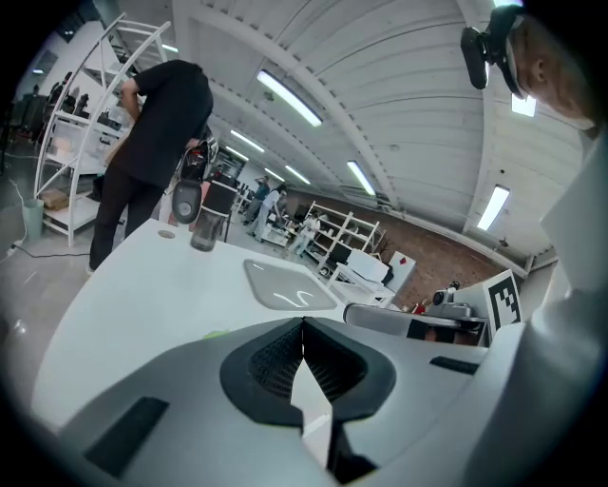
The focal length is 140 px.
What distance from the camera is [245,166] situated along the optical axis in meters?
5.070

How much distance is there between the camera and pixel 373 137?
79.36 inches

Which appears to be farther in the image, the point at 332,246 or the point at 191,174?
the point at 332,246

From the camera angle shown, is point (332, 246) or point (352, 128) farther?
point (332, 246)

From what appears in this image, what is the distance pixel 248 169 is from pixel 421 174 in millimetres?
5590

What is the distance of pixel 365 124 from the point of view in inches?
72.10

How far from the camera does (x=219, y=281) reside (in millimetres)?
341

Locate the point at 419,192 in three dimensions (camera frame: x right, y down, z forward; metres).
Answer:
(2.556, -1.147, 2.584)

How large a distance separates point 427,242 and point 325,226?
3163 mm

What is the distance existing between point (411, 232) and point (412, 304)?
6.063 feet

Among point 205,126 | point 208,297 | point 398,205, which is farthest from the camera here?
point 398,205

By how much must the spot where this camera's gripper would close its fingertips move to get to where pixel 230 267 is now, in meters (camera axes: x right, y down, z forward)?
(-0.245, 0.022, 0.317)

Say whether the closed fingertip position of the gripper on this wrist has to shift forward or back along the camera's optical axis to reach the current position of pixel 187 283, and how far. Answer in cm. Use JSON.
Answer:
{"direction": "forward", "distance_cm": 15.3}

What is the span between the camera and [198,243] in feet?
1.301

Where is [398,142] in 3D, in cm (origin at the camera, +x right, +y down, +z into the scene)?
(153.3, -166.1, 179.3)

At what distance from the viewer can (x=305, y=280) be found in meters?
0.665

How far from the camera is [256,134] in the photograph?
12.840 ft

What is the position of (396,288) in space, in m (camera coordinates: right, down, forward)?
(2.015, 0.973, 2.746)

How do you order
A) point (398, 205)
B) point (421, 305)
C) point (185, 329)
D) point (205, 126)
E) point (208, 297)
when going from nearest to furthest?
point (185, 329)
point (208, 297)
point (205, 126)
point (421, 305)
point (398, 205)

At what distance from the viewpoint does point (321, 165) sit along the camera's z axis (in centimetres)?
403.2

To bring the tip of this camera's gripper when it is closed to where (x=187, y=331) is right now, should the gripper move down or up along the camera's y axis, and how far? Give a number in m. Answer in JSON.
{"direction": "down", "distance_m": 0.088}

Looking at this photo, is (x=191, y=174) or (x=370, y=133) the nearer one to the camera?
(x=191, y=174)

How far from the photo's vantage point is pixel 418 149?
65.61 inches

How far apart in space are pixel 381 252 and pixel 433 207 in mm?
1720

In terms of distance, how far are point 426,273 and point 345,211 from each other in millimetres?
3148

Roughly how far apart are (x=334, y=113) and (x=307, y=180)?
11.473ft

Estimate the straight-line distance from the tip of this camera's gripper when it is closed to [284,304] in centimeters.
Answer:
31.8
